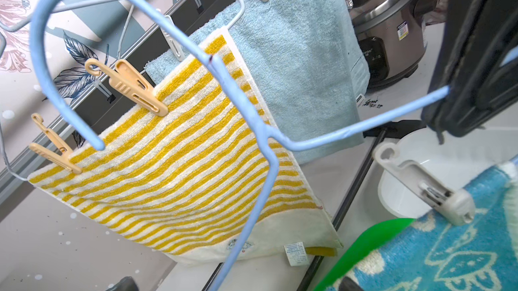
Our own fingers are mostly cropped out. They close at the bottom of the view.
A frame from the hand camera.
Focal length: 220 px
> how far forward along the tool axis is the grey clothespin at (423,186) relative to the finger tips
around 1.8 inches
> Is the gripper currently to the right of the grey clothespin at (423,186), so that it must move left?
no
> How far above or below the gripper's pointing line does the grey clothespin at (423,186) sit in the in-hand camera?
0.7 inches up
